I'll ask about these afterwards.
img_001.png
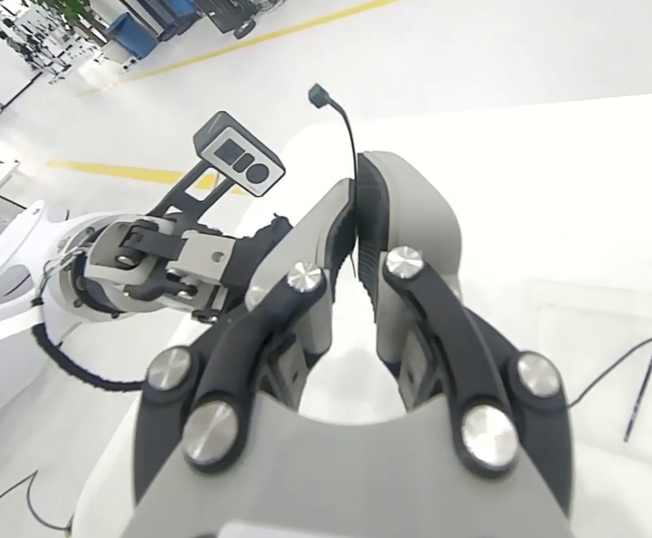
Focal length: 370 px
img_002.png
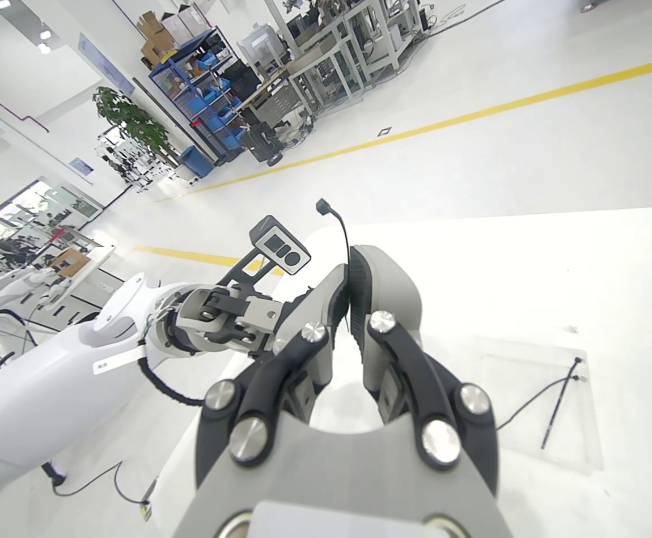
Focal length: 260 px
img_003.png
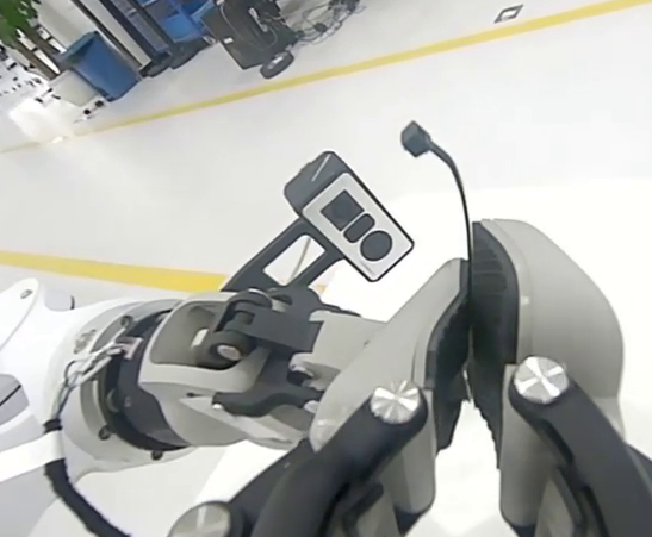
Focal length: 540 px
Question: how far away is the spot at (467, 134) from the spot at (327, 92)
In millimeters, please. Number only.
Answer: 1235

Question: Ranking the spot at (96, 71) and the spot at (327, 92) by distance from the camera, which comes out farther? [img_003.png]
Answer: spot at (96, 71)

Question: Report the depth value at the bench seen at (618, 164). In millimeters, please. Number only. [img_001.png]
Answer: 306

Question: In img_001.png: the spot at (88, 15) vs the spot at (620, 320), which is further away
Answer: spot at (88, 15)

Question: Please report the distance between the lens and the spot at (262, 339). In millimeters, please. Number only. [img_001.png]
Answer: 80

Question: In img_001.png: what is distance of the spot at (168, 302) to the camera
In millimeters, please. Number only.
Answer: 214

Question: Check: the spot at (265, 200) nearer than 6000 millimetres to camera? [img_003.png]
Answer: Yes.

